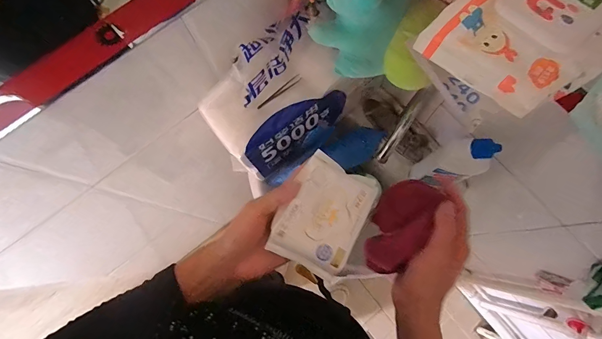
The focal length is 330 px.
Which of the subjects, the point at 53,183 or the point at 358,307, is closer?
the point at 53,183

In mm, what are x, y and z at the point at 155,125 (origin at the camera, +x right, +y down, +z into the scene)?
(-256, -78, 587)

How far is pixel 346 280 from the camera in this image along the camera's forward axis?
1353 mm

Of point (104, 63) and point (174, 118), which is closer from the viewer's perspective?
point (104, 63)

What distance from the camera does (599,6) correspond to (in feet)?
0.763

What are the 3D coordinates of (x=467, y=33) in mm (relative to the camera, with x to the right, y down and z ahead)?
(124, -101, 238)

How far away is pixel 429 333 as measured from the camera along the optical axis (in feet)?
1.094

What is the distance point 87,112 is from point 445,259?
0.488 meters

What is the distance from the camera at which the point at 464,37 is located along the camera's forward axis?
24.0cm

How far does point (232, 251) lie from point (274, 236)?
0.179 ft

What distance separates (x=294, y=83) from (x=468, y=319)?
130.7 centimetres

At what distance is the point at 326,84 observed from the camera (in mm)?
565

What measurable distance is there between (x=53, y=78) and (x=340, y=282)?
122.8cm

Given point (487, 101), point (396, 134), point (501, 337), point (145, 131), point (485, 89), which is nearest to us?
point (485, 89)

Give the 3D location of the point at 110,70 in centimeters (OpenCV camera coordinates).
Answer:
(-24.5, -12.7, 43.1)

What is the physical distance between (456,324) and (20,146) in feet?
5.082

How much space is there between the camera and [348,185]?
14.47 inches

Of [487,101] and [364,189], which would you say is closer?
[487,101]

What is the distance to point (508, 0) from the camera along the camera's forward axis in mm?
240

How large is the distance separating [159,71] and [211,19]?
11.0 centimetres

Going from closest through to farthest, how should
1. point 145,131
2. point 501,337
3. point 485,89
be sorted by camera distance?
point 485,89 < point 145,131 < point 501,337

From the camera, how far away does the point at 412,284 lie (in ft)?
1.119

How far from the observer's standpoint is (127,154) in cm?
60.0
